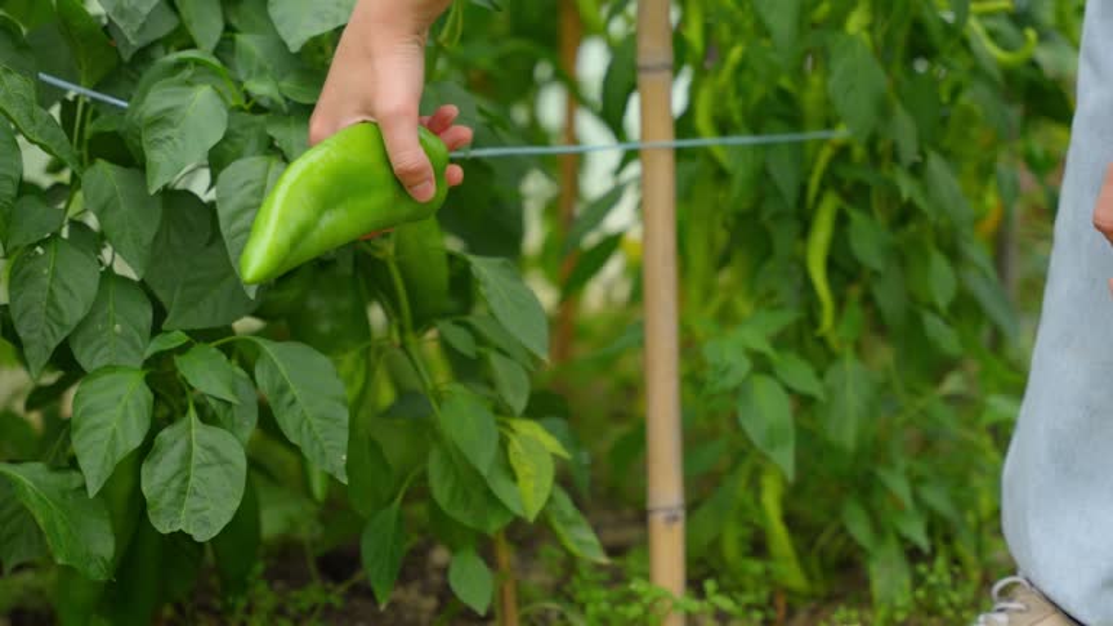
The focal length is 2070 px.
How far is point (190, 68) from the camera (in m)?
1.34
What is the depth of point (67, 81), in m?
1.45
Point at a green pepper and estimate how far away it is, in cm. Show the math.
Location: (335, 200)
Opposite edges: (239, 258), (441, 141)
Size in pixels = √((441 − 239)² + (258 − 141)²) = 233 px
True size ≈ 14.1 cm
Distance = focal length × true size / size in pixels = 2070 × 14.1 / 233 = 125.3 cm
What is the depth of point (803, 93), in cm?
167.1
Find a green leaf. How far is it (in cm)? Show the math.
Location: (51, 296)
Opposite edges: (31, 374), (67, 241)
Size in pixels = √((67 − 31)² + (374 − 241)²) = 138 px
True size ≈ 8.8 cm
Distance = focal length × true size / size in pixels = 2070 × 8.8 / 138 = 132.0 cm
